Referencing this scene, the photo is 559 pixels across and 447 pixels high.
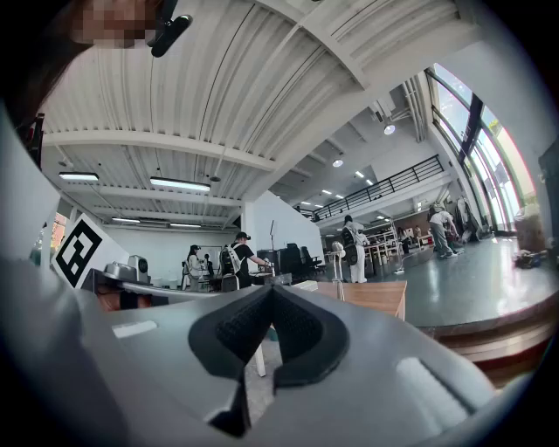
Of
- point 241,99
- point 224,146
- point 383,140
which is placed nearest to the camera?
point 241,99

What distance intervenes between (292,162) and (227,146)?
3.717 ft

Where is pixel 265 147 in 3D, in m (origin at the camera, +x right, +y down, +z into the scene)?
(-0.217, -1.274, 2.139)

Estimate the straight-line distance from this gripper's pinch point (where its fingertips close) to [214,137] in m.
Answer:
2.314

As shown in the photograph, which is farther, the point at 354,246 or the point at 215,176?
the point at 354,246

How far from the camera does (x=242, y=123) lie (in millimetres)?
1589

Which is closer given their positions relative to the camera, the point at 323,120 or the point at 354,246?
the point at 323,120

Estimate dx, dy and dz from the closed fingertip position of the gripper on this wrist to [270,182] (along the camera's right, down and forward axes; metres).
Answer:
(-0.165, -0.879, 2.648)

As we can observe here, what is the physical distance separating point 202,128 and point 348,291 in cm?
266.8

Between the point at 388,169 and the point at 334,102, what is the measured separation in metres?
6.190

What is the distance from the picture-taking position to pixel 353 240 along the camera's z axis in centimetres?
269.3

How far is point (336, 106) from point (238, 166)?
6.488 feet

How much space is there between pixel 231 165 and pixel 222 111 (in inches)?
45.37

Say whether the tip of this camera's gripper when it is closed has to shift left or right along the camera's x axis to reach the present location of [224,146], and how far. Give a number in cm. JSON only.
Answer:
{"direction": "left", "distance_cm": 89.2}

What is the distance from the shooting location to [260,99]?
1286 mm

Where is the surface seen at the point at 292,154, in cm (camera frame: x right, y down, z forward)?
(22.7, -108.2, 203.6)

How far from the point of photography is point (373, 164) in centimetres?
576.5

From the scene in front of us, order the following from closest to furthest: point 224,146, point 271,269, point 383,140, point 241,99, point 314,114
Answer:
point 241,99, point 314,114, point 224,146, point 271,269, point 383,140

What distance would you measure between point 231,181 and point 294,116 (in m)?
1.983

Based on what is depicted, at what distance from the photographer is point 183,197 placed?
306.0cm

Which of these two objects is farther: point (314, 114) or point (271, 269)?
point (271, 269)

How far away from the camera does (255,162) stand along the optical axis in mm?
2188

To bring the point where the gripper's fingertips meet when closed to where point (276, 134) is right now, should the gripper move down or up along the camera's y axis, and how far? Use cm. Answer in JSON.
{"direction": "up", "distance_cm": 141.4}

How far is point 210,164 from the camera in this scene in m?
2.281

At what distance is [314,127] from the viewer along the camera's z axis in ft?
5.348

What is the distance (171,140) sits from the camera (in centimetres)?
143.5

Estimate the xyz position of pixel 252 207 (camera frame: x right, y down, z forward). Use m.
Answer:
(-0.721, -0.376, 3.678)
